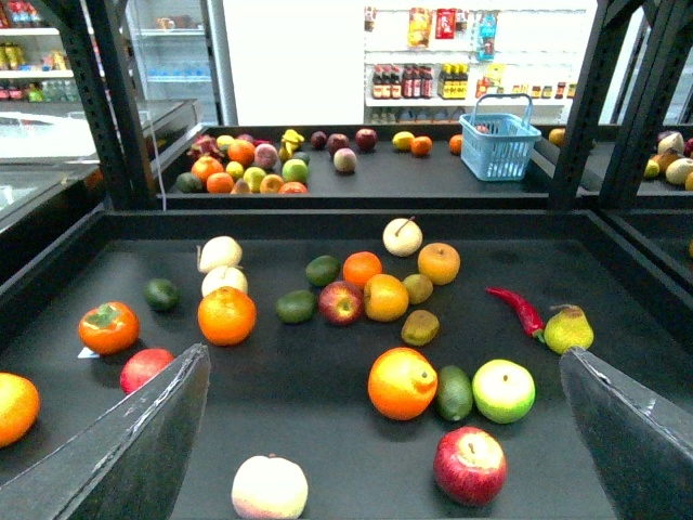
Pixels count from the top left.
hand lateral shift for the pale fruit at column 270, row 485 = Left 9.0 cm
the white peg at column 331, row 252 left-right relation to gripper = Not in this picture
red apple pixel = column 469, row 465
